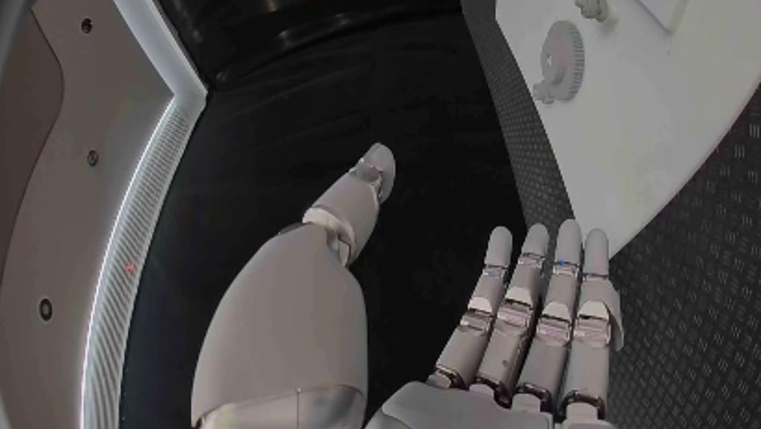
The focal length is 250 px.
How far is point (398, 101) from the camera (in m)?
0.983
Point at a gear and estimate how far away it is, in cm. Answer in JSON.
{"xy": [561, 60], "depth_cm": 18.5}
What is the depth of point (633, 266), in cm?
15.4
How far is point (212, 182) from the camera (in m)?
0.990
